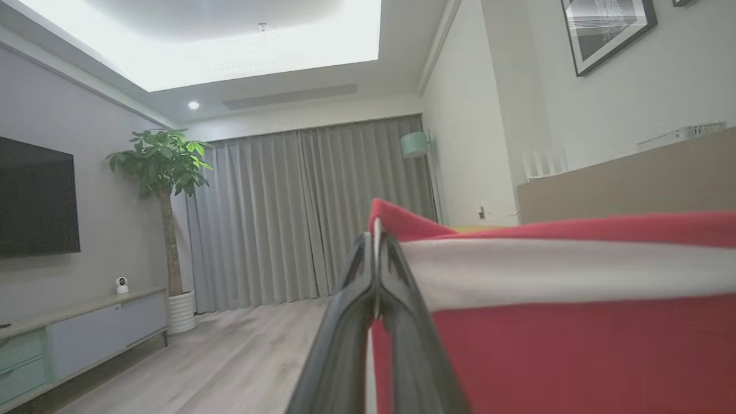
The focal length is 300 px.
### please estimate depth for point (307, 252)
[m]
From the viewpoint of this photo, point (307, 252) is 3.56 m away.

### Point (150, 113) and point (468, 150): which one is nearer to the camera?
Out of point (150, 113) and point (468, 150), closest to the camera is point (468, 150).

### Is point (96, 389) more distant from the camera than 0.8 m? Answer yes or no.
Yes.

### For this image, determine the depth of point (41, 260). [m]
Along the camera's viewing axis, point (41, 260) is 1.88 m out.

### What's the depth of point (207, 91) in this frame, in m?
Seen from the camera, point (207, 91) lies at a depth of 3.13 m.

### Give the depth of point (128, 249) relative to the camera. [m]
The range from the camera to point (128, 249) is 2.64 m.

### how far point (41, 260) from point (150, 113)
[m]
The segment joining point (41, 260) and point (150, 113) has a length of 1.85 m.

